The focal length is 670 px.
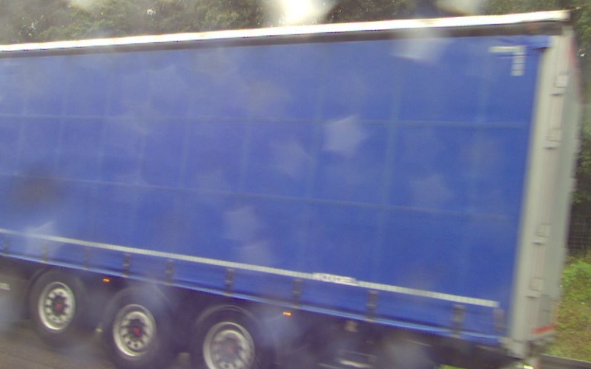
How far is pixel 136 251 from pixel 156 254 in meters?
0.29

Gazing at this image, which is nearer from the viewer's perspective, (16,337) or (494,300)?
(494,300)

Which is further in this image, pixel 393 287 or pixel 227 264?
pixel 227 264

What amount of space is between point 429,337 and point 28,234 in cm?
525

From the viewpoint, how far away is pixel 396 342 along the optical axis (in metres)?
6.58

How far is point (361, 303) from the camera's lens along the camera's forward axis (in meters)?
6.56

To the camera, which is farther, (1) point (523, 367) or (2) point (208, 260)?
(2) point (208, 260)

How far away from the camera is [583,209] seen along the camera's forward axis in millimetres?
5944

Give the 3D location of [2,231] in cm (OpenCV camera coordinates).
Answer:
(-400, 60, 871)

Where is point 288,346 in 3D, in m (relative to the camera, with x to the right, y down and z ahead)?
(-0.08, 1.64, 6.94)

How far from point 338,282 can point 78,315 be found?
3521 millimetres

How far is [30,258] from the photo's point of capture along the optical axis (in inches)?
330

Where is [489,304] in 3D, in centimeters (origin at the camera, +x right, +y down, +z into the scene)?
(168, 103, 606)

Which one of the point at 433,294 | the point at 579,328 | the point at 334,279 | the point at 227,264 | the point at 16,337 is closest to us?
the point at 579,328

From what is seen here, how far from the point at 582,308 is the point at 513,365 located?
2.80ft

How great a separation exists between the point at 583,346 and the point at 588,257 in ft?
2.34

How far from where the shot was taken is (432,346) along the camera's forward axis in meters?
6.54

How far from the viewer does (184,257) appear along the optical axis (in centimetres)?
745

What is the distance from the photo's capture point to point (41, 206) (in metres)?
8.44

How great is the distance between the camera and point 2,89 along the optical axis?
917 cm

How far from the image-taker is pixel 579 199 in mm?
5955

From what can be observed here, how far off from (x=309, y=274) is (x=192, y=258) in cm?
143

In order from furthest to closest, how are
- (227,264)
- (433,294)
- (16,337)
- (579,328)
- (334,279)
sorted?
(16,337) → (227,264) → (334,279) → (433,294) → (579,328)
